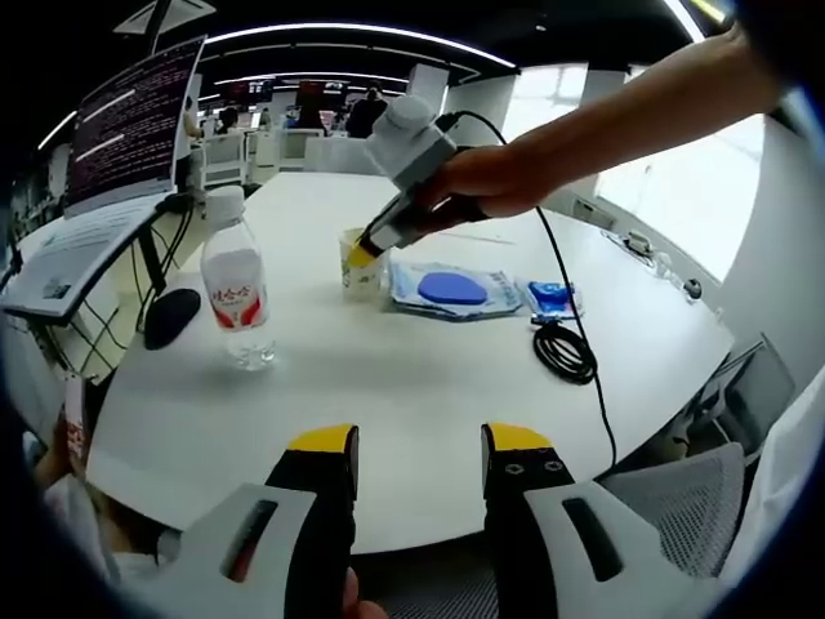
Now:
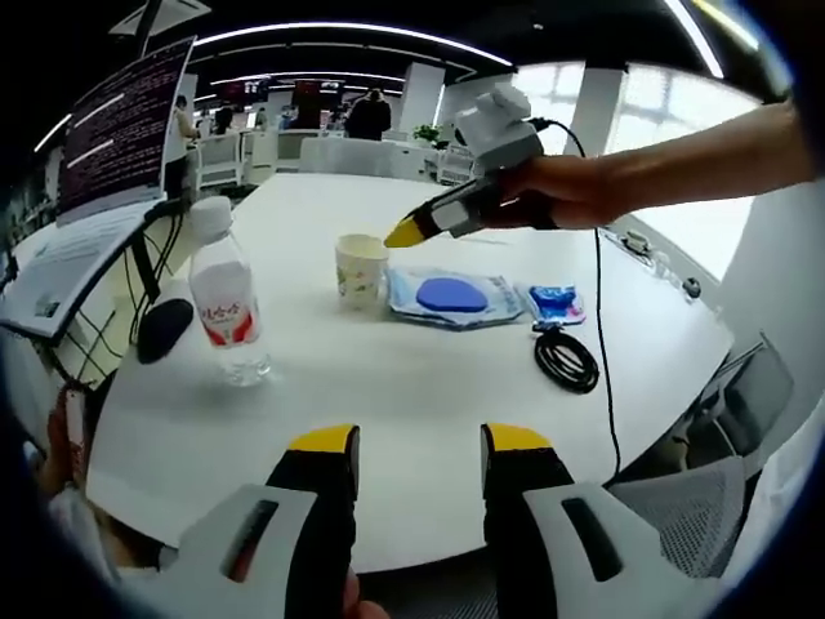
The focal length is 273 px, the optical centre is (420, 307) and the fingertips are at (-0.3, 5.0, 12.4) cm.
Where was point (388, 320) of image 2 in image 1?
[390, 311]
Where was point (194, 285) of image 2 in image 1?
[205, 270]
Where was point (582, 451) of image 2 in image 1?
[579, 442]
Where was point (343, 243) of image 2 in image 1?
[348, 236]
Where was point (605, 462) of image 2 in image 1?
[601, 455]
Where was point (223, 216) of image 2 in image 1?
[237, 203]
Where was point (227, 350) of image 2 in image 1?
[235, 333]
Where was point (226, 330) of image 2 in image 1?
[235, 313]
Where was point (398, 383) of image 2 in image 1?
[399, 372]
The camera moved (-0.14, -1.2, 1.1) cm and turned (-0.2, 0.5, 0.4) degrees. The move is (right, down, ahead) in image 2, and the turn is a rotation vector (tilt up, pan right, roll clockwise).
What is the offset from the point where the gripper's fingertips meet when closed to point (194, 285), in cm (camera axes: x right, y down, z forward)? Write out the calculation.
Same point in image 1: (205, 270)
Lens distortion: too large to triangulate
Estimated depth ≈ 14.4 cm
Right of the camera ≈ -16.1 cm
Down from the camera ≈ -1.5 cm
From the fingertips = (right, down, depth) − fingertips = (-16.1, -1.5, 14.4) − (-0.3, 5.0, 12.4) = (-15.8, -6.5, 2.0) cm
Between the fingers? no
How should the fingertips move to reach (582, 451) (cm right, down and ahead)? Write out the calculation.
Same point in image 1: (579, 442)
Lens distortion: too large to triangulate
Estimated depth ≈ 23.1 cm
Right of the camera ≈ 17.9 cm
Down from the camera ≈ 16.0 cm
From the fingertips = (right, down, depth) − fingertips = (17.9, 16.0, 23.1) − (-0.3, 5.0, 12.4) = (18.2, 11.0, 10.7) cm
Between the fingers? no
